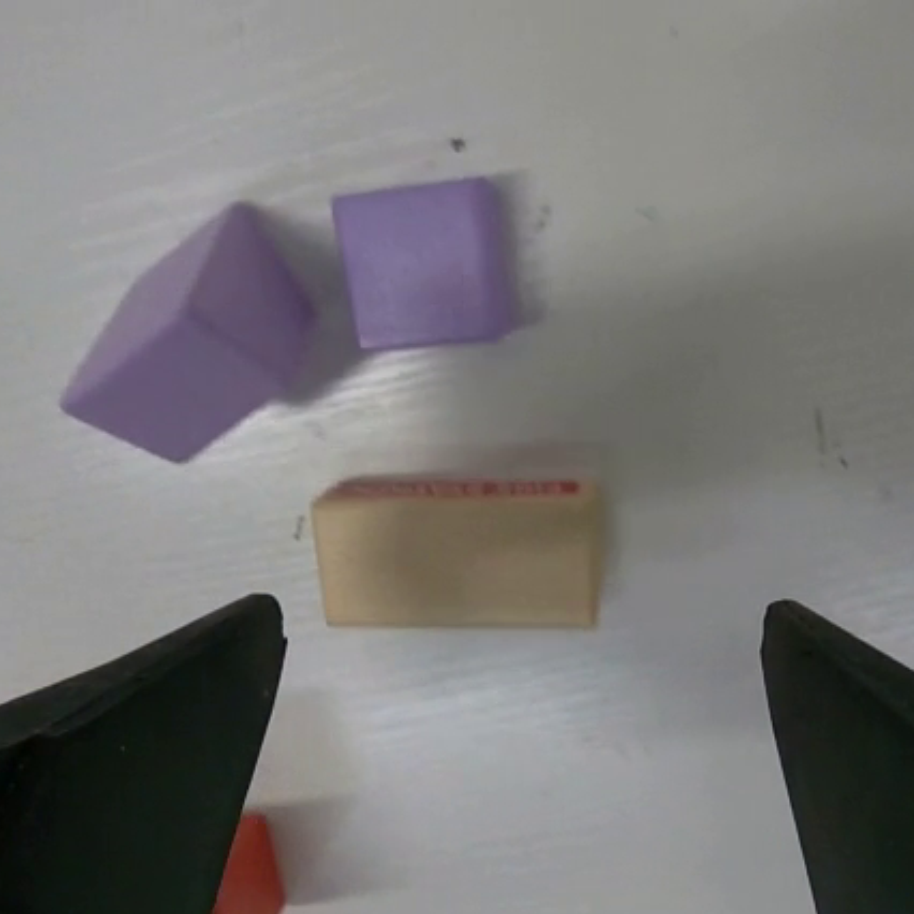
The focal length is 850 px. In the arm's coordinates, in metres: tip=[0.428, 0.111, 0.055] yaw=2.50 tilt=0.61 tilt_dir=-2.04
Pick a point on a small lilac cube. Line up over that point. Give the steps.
Small lilac cube: at (200, 344)
Going straight down, the gripper lands at: (537, 573)
Error right in the picture ~ -0.051 m
Error up in the picture ~ 0.048 m
Picture right, in the arm's axes = (cos(yaw), sin(yaw)) = (cos(2.50), sin(2.50)) = (-0.801, 0.598)
Picture up, in the arm's axes = (-sin(yaw), cos(yaw)) = (-0.598, -0.801)
Move = error right * picture right + error up * picture up = -0.051 * (-0.801, 0.598) + 0.048 * (-0.598, -0.801) = (0.012, -0.069) m
Target = tip + move = (0.428, 0.111) + (0.012, -0.069) = (0.440, 0.042) m
Distance to move = sqrt(0.012**2 + (-0.069)**2) = 0.070 m
Lined up before moving (within 0.02 m)? 0.070 >= 0.02, so no
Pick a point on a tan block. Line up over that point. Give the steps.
Tan block: at (415, 552)
Going straight down, the gripper lands at: (537, 573)
Error right in the picture ~ -0.025 m
Error up in the picture ~ 0.004 m
Picture right, in the arm's axes = (cos(yaw), sin(yaw)) = (cos(2.50), sin(2.50)) = (-0.801, 0.598)
Picture up, in the arm's axes = (-sin(yaw), cos(yaw)) = (-0.598, -0.801)
Move = error right * picture right + error up * picture up = -0.025 * (-0.801, 0.598) + 0.004 * (-0.598, -0.801) = (0.018, -0.018) m
Target = tip + move = (0.428, 0.111) + (0.018, -0.018) = (0.446, 0.093) m
Distance to move = sqrt(0.018**2 + (-0.018)**2) = 0.025 m
Lined up before moving (within 0.02 m)? 0.025 >= 0.02, so no
